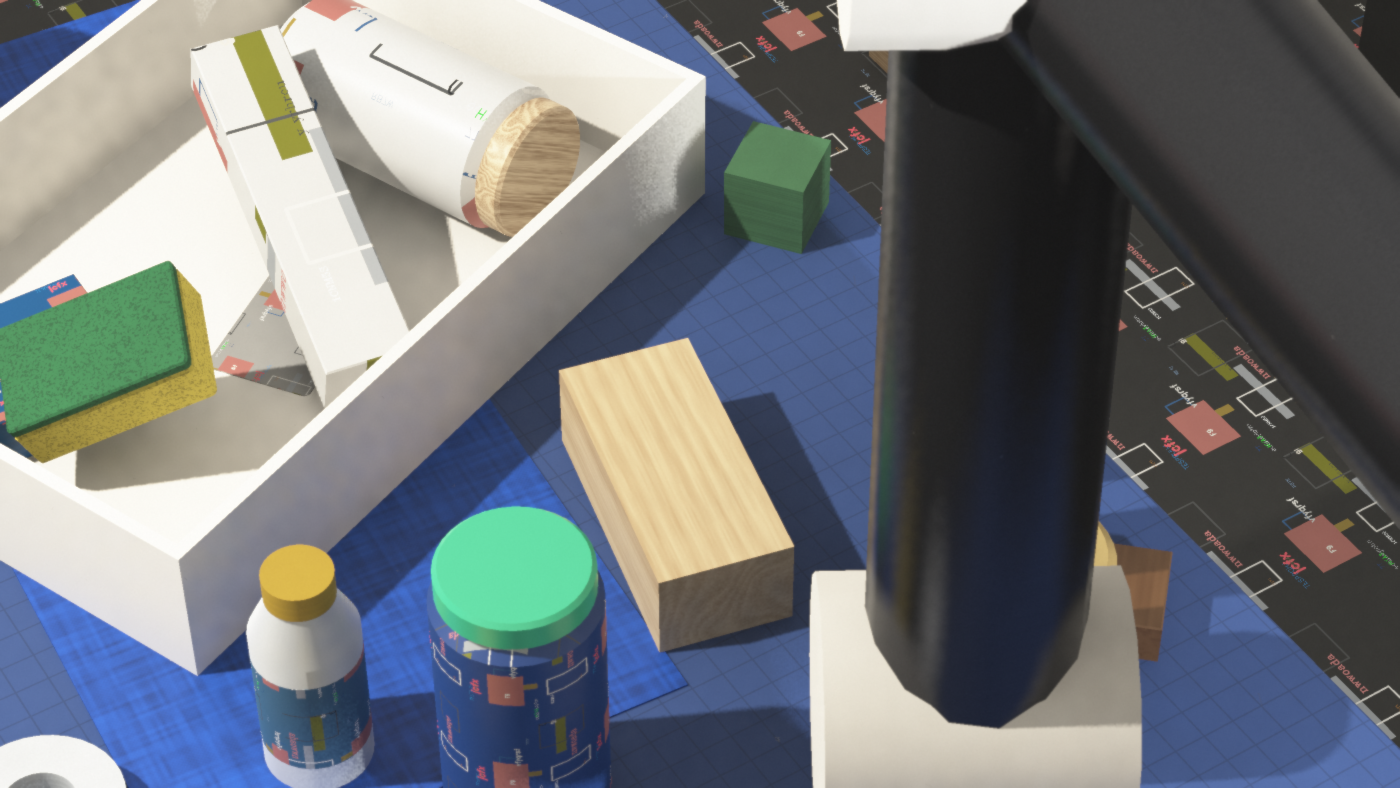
i need the depth for the block at [676, 495]
In cm, please. Number only.
147
What's the distance to the jar at [519, 653] from the camera position? In cm, please. Number only.
130
What's the camera's distance to the box at [297, 207]? In cm, please. Number only.
157
Tell me whether the cube at [777, 187] is closer to the camera than the point at [1368, 125]. (Y/N)
N
The point at [1235, 324] vs the point at [267, 225]: is the first one farther from the camera? (Y/N)
N
How far does the camera sit from the point at [441, 395]? In cm, please. Number only.
154
Can you tell how far the point at [857, 555] is from the camera? In cm, please. Number only.
151
